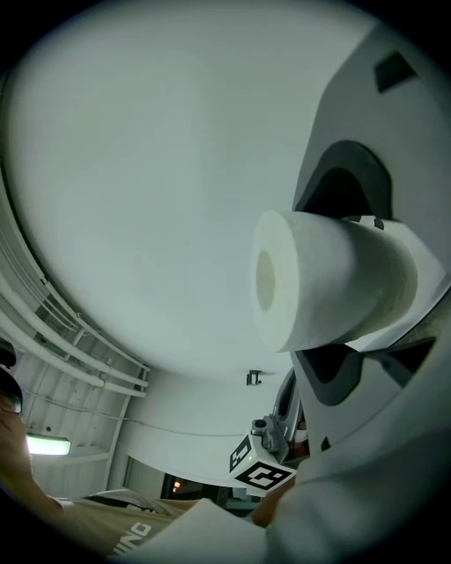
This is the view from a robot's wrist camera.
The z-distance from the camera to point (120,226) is 29.6 centimeters.
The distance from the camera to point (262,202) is 21.9 centimeters.
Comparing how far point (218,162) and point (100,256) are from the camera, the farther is point (100,256).
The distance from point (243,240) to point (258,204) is 7.8 centimeters.
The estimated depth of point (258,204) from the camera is 22.4 centimeters.
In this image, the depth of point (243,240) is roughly 27.5 centimeters.
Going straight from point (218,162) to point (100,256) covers 49.7 centimeters.
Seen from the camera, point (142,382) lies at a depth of 160.8 centimeters.
